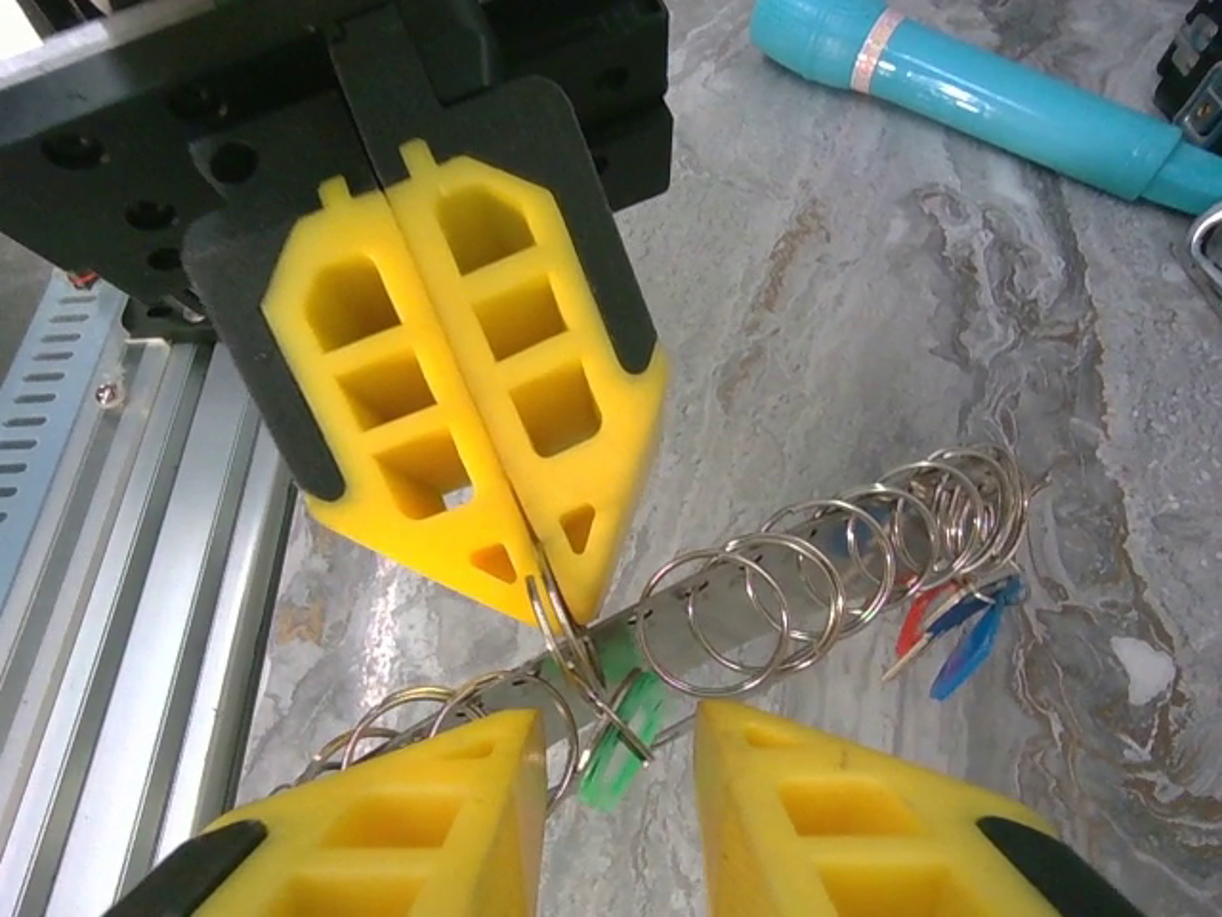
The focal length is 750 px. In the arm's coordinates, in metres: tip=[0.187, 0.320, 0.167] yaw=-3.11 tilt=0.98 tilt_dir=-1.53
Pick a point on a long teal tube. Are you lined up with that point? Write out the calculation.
Long teal tube: pixel (837, 42)
Spot straight below the gripper: (628, 836)
Offset right in the image ~ 0.107 m
Offset up in the image ~ 0.335 m
Image right, in the arm's axes = (cos(yaw), sin(yaw)) = (cos(-3.11), sin(-3.11)) = (-1.000, -0.032)
Image up, in the arm's axes = (-sin(yaw), cos(yaw)) = (0.032, -1.000)
Move = offset right * image right + offset up * image up = 0.107 * (-1.000, -0.032) + 0.335 * (0.032, -1.000) = (-0.096, -0.338) m
Target = tip + move = (0.187, 0.320) + (-0.096, -0.338) = (0.091, -0.018) m
Length of the move = sqrt((-0.096)**2 + (-0.338)**2) = 0.351 m
Lined up (within 0.02 m)? 0.351 >= 0.02, so no
